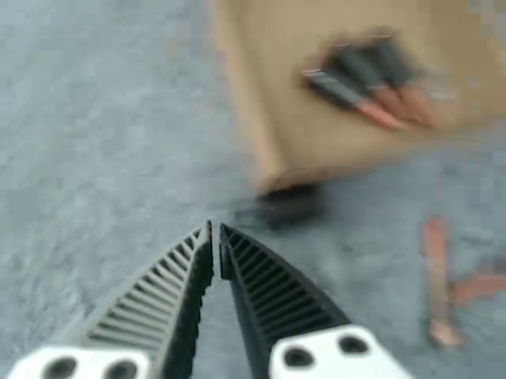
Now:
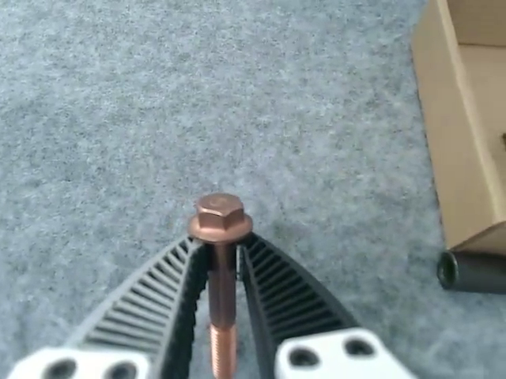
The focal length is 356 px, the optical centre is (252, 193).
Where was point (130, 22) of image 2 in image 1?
out of view
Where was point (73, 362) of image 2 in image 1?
on the gripper
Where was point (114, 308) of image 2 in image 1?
on the gripper
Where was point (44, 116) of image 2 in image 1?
out of view
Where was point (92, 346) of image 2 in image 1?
on the gripper
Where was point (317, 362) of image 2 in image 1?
on the gripper
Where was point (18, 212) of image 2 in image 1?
out of view
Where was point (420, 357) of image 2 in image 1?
hidden
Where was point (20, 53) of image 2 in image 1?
out of view
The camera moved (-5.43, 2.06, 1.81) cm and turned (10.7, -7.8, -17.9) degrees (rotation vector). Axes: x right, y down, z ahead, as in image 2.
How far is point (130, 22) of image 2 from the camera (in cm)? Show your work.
Same point in image 1: out of view, so can't triangulate
Estimated depth ~ 23.1 cm
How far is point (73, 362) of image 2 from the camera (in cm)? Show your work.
Same point in image 1: it moves with the camera, so can't triangulate
Estimated depth ~ 7.1 cm
